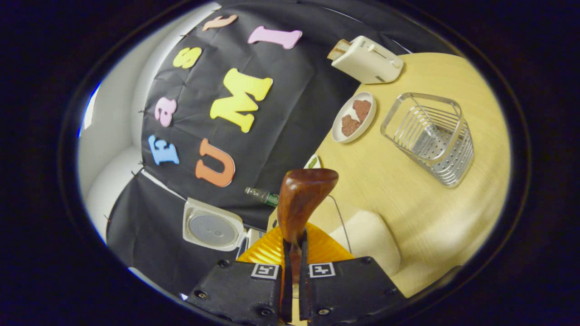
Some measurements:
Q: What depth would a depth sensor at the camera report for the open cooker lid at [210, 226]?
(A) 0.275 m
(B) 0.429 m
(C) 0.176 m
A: B
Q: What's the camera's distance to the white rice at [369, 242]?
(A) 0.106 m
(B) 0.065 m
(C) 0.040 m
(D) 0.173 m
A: D
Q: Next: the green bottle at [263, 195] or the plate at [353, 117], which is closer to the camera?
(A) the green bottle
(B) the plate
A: B
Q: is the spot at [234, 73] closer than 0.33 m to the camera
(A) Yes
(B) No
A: B
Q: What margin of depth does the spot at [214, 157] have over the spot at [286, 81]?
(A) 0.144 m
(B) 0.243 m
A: B
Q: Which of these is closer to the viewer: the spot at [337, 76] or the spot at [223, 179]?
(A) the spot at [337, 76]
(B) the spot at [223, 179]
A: A
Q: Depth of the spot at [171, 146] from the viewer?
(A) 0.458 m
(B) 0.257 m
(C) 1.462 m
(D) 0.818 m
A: D
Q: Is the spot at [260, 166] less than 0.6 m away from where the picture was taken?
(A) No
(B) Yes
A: A
